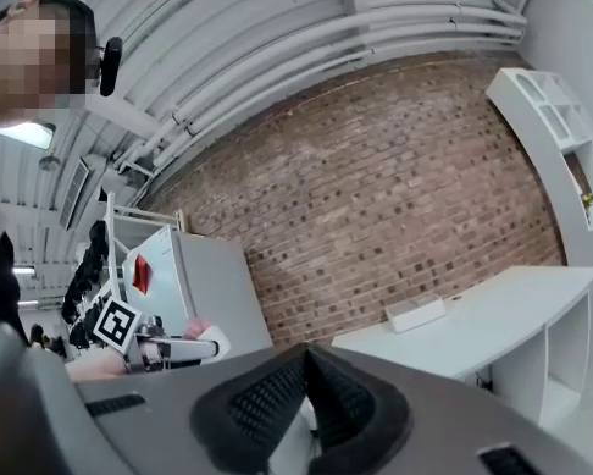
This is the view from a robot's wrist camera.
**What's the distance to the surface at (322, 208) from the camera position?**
about 112.7 centimetres

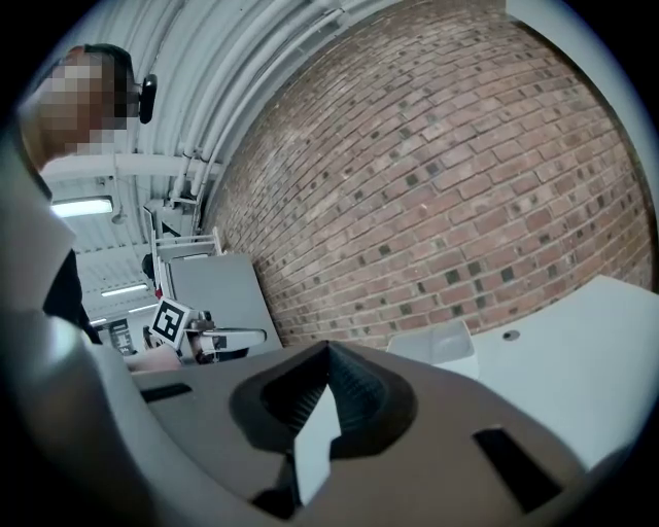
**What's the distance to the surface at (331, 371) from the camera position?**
about 9.7 centimetres

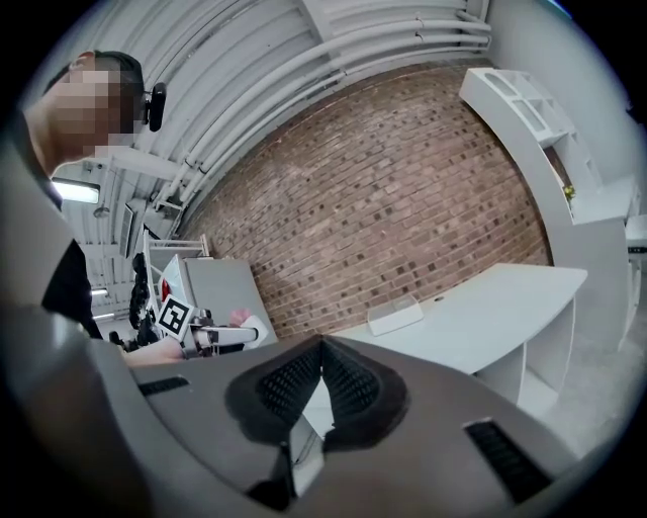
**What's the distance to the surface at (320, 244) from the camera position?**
about 100.4 centimetres

